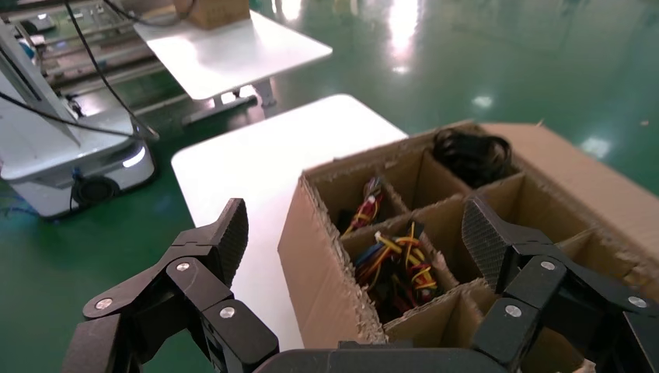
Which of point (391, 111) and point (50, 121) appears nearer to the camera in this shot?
point (50, 121)

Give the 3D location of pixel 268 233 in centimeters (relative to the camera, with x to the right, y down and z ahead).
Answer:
(-12.2, 8.3, 64.9)

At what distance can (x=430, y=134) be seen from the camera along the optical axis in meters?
0.45

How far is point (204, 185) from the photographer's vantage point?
76.7 cm

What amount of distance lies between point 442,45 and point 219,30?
1867mm

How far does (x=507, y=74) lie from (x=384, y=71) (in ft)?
2.75

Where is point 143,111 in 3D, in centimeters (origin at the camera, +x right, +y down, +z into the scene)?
(-118.5, -49.4, 211.5)

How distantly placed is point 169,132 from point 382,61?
1.60 meters

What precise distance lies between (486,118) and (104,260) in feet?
6.77

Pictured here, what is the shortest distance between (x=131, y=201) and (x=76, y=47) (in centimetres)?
109.9

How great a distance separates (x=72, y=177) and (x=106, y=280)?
0.52 m

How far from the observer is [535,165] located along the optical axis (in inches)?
15.27

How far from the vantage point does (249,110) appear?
7.048 ft

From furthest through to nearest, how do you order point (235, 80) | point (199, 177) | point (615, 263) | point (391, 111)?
1. point (391, 111)
2. point (235, 80)
3. point (199, 177)
4. point (615, 263)

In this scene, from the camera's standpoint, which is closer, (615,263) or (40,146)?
(615,263)

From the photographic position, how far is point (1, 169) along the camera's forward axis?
4.498 ft

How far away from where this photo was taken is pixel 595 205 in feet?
1.12

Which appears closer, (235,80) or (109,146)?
(235,80)

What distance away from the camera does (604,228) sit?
1.069ft

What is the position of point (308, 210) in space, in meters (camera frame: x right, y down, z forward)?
(-0.027, 0.022, 0.377)

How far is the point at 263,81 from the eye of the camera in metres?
1.19

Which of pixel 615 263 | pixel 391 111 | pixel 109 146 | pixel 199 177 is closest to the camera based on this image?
pixel 615 263

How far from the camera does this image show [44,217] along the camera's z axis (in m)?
1.54
